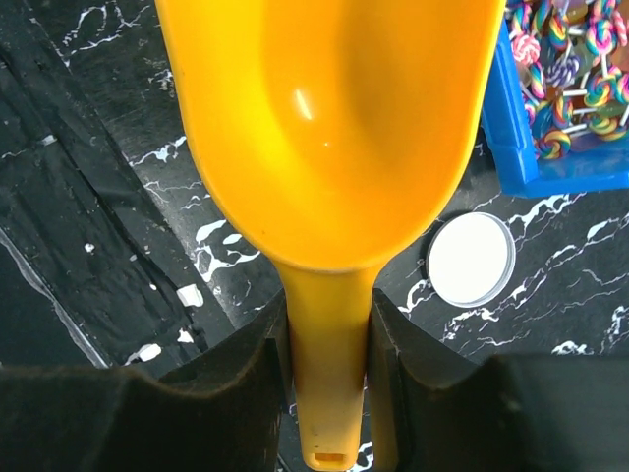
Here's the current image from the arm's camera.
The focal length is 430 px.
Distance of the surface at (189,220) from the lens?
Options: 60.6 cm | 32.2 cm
32.2 cm
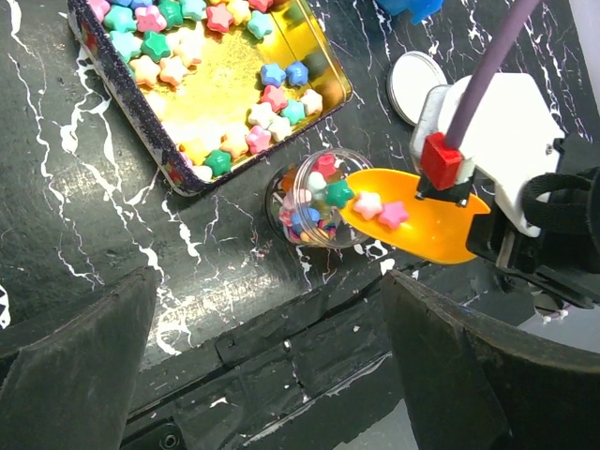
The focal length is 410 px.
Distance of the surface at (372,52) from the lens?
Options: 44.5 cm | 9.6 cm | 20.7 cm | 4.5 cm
44.5 cm
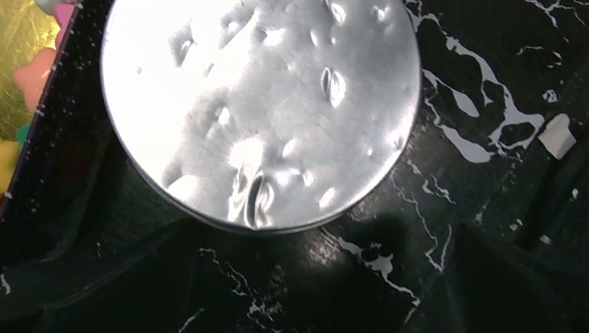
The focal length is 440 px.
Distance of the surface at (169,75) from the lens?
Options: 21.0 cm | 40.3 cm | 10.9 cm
10.9 cm
